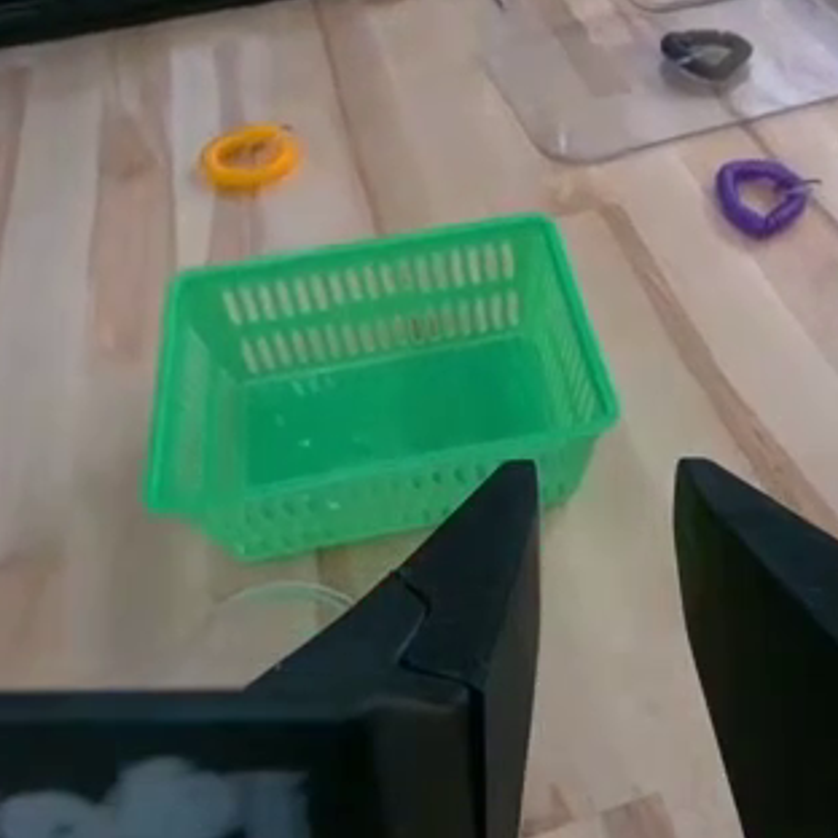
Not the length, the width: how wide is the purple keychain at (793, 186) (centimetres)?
4.7 cm
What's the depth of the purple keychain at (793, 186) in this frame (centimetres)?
44.5 cm
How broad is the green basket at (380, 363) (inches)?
5.9 in
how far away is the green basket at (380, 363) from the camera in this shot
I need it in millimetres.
375 mm
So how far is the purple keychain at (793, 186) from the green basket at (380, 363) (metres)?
0.228 m
